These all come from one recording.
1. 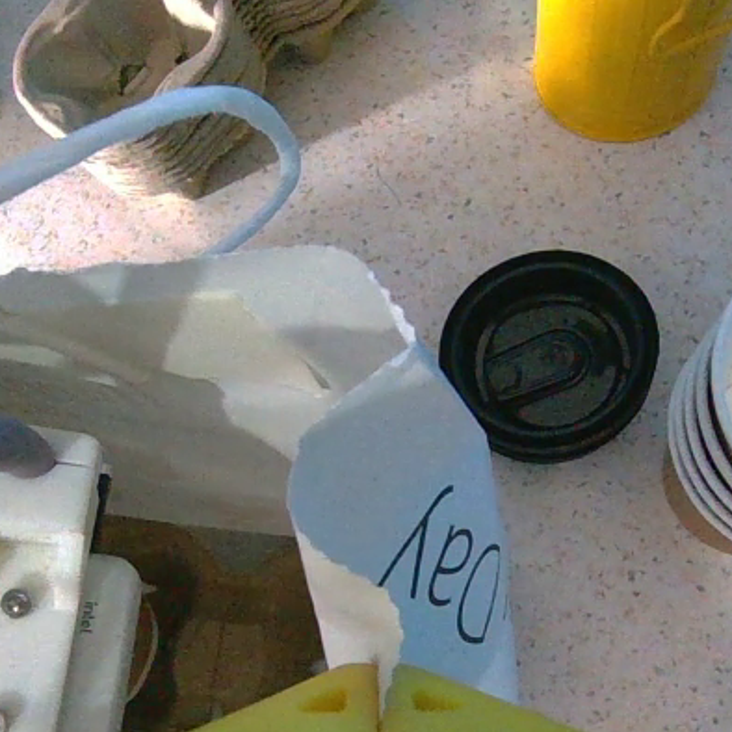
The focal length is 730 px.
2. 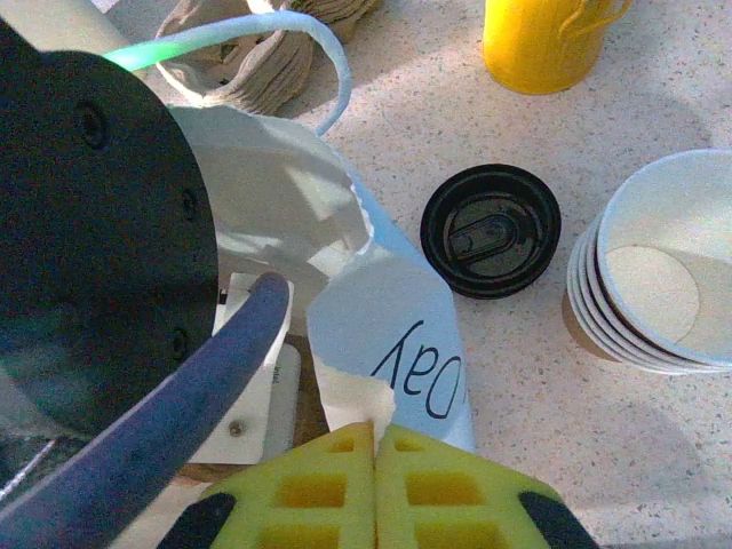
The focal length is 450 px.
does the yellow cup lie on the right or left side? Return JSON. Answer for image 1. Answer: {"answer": "right"}
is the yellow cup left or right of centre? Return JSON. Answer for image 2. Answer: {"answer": "right"}
